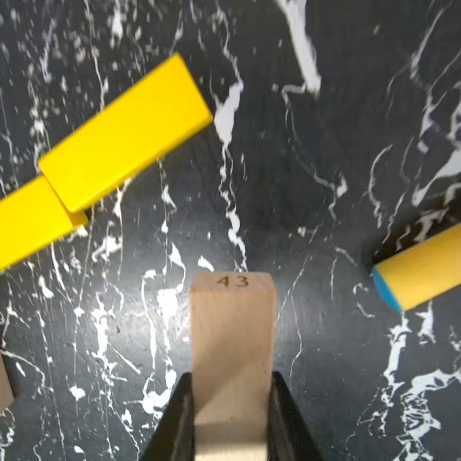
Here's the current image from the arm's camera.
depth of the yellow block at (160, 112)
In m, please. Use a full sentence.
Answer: In camera coordinates, the yellow block at (160, 112) has a depth of 0.128 m.
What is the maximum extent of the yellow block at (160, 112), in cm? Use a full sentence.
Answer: The estimated length of the yellow block at (160, 112) is 9.2 cm.
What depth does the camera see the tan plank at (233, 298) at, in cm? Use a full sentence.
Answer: The tan plank at (233, 298) appears at a camera distance of 7.2 cm.
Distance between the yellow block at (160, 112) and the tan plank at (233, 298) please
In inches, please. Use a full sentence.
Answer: As the crow flies, the yellow block at (160, 112) to the tan plank at (233, 298) is 3.9 in.
